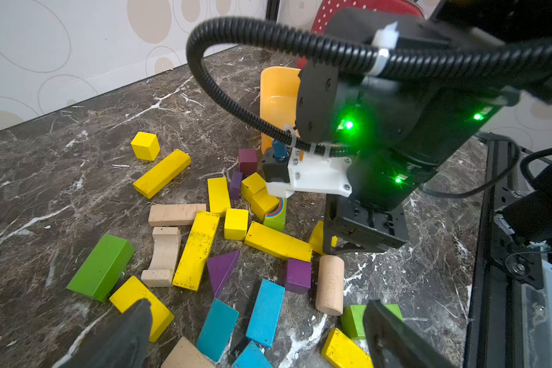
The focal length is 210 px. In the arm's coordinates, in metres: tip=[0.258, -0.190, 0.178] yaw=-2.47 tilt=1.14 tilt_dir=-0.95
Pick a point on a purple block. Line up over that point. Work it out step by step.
Purple block: pixel (297, 271)
Where the gripper would land: (241, 345)
Offset right in the image ~ 0.061 m
Offset up in the image ~ 0.068 m
Image right, in the arm's axes = (cos(yaw), sin(yaw)) = (cos(-2.47), sin(-2.47)) = (-0.783, -0.622)
Image up, in the arm's axes = (-sin(yaw), cos(yaw)) = (0.622, -0.783)
Move = offset right * image right + offset up * image up = 0.061 * (-0.783, -0.622) + 0.068 * (0.622, -0.783) = (-0.005, -0.091) m
Target = tip + move = (0.258, -0.190) + (-0.005, -0.091) = (0.253, -0.281) m
Length of the move = sqrt((-0.005)**2 + (-0.091)**2) = 0.091 m
Already lined up (within 0.02 m)? 0.091 >= 0.02, so no
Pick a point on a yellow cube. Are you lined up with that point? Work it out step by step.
Yellow cube: pixel (145, 143)
Where the gripper would land: (241, 345)
Offset right in the image ~ -0.168 m
Offset up in the image ~ 0.246 m
Image right, in the arm's axes = (cos(yaw), sin(yaw)) = (cos(-2.47), sin(-2.47)) = (-0.783, -0.622)
Image up, in the arm's axes = (-sin(yaw), cos(yaw)) = (0.622, -0.783)
Move = offset right * image right + offset up * image up = -0.168 * (-0.783, -0.622) + 0.246 * (0.622, -0.783) = (0.285, -0.088) m
Target = tip + move = (0.258, -0.190) + (0.285, -0.088) = (0.543, -0.278) m
Length of the move = sqrt(0.285**2 + (-0.088)**2) = 0.298 m
Lined up (within 0.02 m)? 0.298 >= 0.02, so no
